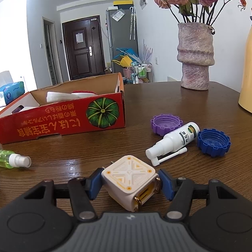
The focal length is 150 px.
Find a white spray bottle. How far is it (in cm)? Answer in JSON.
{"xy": [175, 140], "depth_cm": 19.7}
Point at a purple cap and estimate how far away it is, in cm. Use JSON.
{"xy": [166, 123], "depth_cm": 25.0}
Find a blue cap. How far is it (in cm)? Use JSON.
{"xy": [213, 141], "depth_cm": 21.2}
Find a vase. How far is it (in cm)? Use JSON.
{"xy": [196, 55], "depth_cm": 39.4}
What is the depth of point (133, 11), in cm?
210.8
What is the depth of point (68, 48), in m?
3.679
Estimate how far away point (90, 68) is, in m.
4.152
